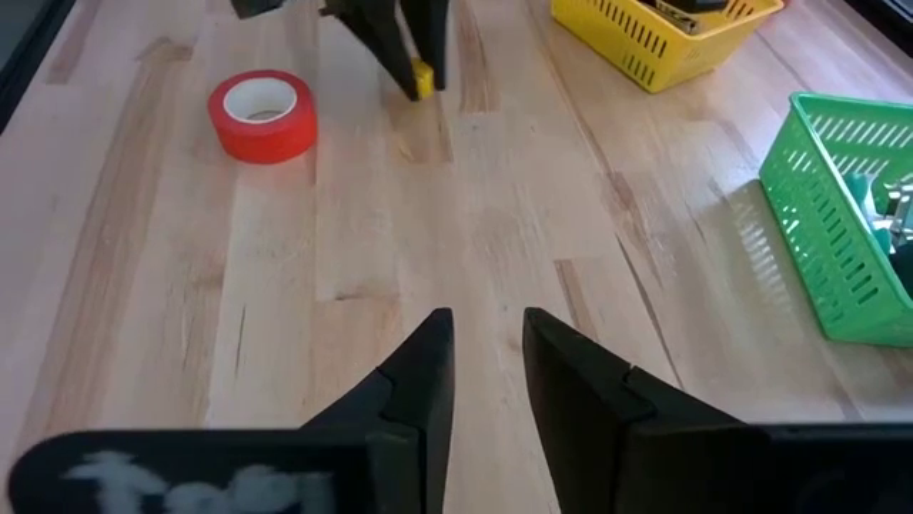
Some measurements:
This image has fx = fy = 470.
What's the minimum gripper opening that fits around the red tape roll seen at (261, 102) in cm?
5.8 cm.
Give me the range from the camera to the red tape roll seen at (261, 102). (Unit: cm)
29.5 cm.
